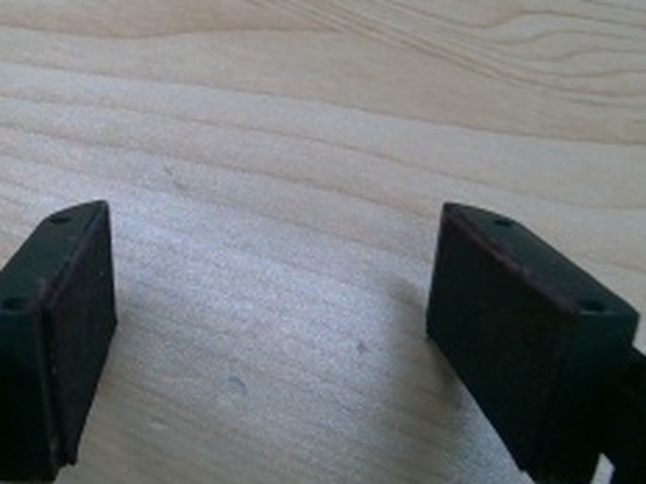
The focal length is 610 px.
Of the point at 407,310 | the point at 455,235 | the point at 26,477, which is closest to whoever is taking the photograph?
the point at 26,477

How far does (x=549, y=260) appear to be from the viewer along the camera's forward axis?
82 millimetres

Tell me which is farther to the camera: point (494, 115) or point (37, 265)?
point (494, 115)

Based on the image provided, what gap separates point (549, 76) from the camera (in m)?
0.150

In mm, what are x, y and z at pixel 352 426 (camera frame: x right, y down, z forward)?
(4, 31, 104)

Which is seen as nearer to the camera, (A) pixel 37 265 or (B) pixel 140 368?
(A) pixel 37 265

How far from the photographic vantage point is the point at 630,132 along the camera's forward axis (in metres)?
0.145

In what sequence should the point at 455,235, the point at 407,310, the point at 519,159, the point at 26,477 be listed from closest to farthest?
1. the point at 26,477
2. the point at 455,235
3. the point at 407,310
4. the point at 519,159

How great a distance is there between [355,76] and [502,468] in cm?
8.6

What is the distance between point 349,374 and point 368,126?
0.180 feet

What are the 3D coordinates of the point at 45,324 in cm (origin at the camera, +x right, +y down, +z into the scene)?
(-3.0, 0.9, 6.3)

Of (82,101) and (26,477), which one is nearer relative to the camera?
(26,477)

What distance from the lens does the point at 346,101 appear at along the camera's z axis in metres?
0.137

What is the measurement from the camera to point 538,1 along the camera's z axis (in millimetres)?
161

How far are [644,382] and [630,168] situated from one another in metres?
0.082

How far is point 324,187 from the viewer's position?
0.411 feet

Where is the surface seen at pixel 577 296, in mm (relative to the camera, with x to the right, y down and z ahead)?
(28, 6, 74)

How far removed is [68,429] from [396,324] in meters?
0.063

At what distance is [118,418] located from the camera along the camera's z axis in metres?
0.098

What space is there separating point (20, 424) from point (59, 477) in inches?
1.38

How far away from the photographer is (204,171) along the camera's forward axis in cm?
12.3

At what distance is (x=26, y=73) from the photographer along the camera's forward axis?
12.7 cm
